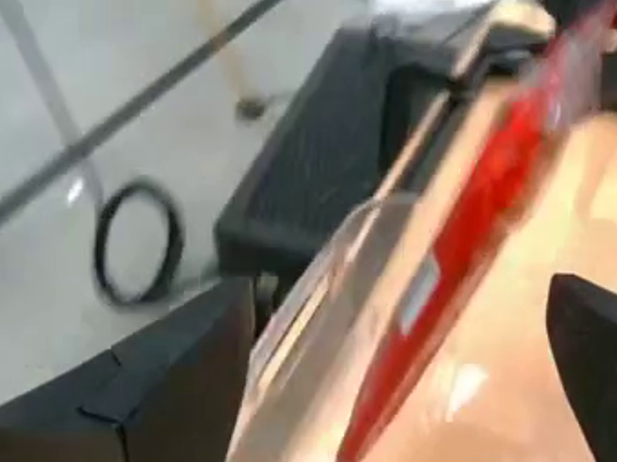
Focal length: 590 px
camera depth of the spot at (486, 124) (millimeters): 514
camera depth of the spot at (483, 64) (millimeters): 551
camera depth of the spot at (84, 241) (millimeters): 1526
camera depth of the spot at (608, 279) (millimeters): 399
